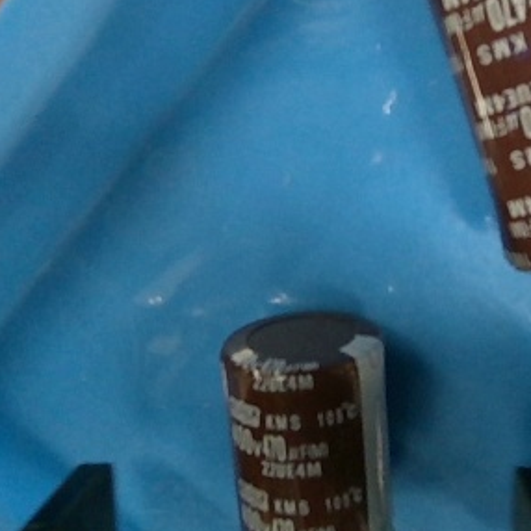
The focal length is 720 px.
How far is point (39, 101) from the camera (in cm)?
11.0
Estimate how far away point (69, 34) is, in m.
0.106
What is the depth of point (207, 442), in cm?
15.6
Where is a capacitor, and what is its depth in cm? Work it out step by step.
Pixel: (307, 453)
Opposite edges: (233, 465), (387, 450)
Apparent size = sqrt((387 - 233)^2 + (465 - 450)^2) = 155 px
Physical size ≈ 2.7 cm
Distance from the camera = focal length * physical size / apparent size = 720 * 2.7 / 155 = 12.5 cm
